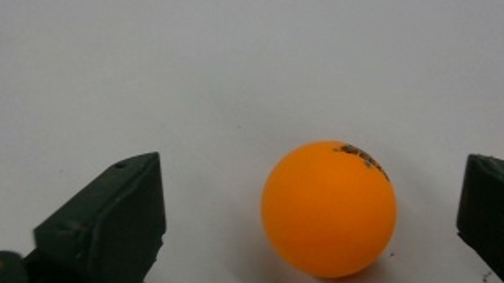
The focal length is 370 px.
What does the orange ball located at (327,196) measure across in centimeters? 3.7 cm.
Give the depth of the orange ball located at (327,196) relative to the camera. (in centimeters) 9.4 cm.
